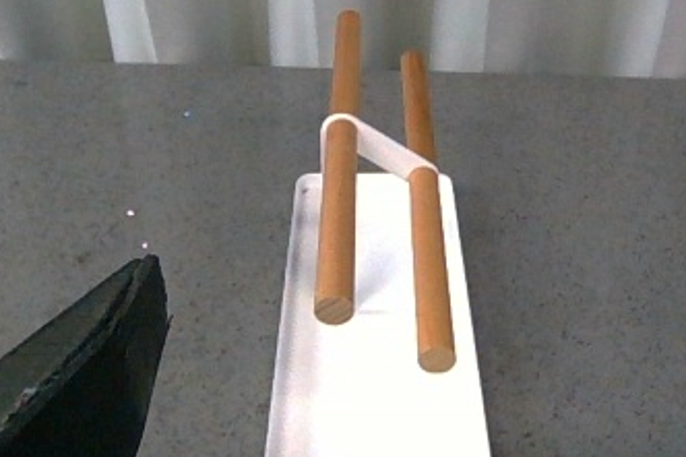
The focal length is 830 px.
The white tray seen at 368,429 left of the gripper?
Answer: Yes
